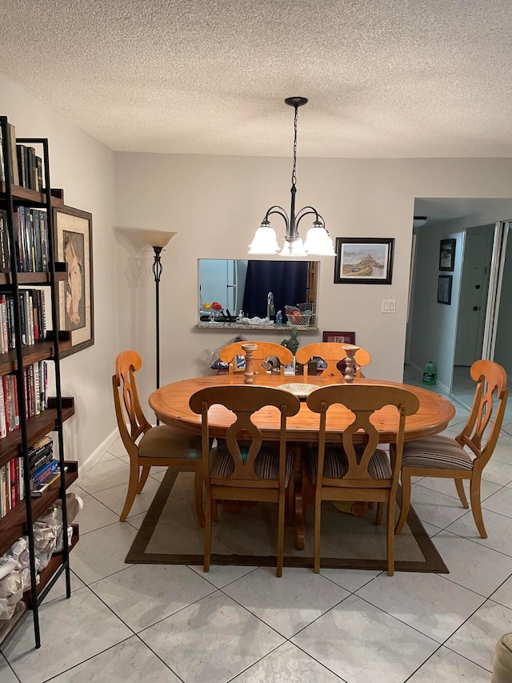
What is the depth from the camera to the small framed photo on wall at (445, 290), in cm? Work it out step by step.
Edge pixels: (445, 274), (443, 305)
True span across the view ≈ 36.4 cm
Apparent span = √((445 - 443)² + (305 - 274)²) = 31 px
Focal length ≈ 490 px
Distance from the camera = focal length × true span / apparent span = 490 × 36.4 / 31 = 575.4 cm
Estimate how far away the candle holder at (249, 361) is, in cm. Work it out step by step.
Edge pixels: (249, 343), (249, 384)
True span across the view ≈ 26.4 cm
Apparent span = 384 - 343 = 41 px
Distance from the camera = focal length × true span / apparent span = 490 × 26.4 / 41 = 315.5 cm
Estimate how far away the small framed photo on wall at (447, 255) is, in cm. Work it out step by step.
Edge pixels: (448, 238), (446, 271)
True span across the view ≈ 39.4 cm
Apparent span = √((448 - 446)² + (271 - 238)²) = 33 px
Distance from the camera = focal length × true span / apparent span = 490 × 39.4 / 33 = 585.0 cm
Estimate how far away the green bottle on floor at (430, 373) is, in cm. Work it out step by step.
Edge pixels: (430, 361), (429, 385)
True span across the view ≈ 30.8 cm
Apparent span = √((430 - 429)² + (385 - 361)²) = 24 px
Distance from the camera = focal length × true span / apparent span = 490 × 30.8 / 24 = 628.8 cm
